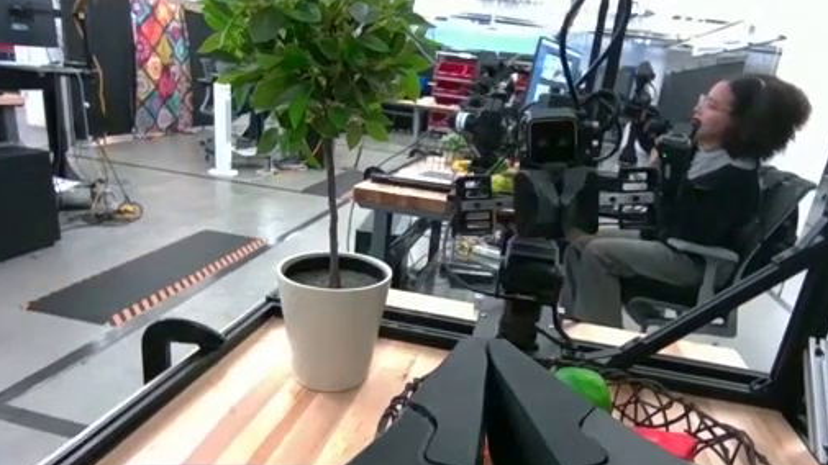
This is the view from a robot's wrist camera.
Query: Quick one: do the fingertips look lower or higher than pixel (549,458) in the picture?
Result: Higher.
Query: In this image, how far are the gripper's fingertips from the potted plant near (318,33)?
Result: ~430 mm.
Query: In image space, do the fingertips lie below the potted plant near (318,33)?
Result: Yes.
